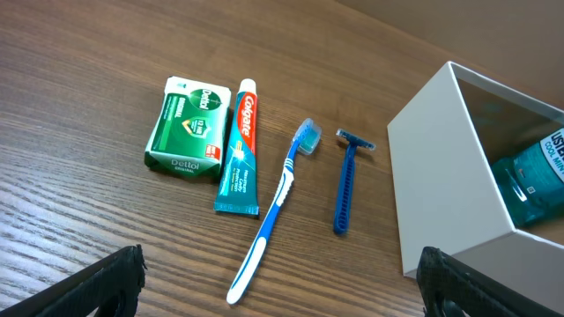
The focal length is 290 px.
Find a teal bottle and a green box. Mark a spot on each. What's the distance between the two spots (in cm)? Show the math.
Teal bottle: at (527, 173), depth ≈ 30.6 cm
Green box: at (185, 144), depth ≈ 21.6 cm
Difference in the image plane ≈ 33.9 cm
Depth difference = 30.6 - 21.6 = 9.0 cm
Distance = sqrt(difference in the image plane^2 + depth difference^2) = sqrt(33.9^2 + 9.0^2) = 35.1 cm
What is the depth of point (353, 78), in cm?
39.8
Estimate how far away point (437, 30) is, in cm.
56.0
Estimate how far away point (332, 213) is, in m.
0.26
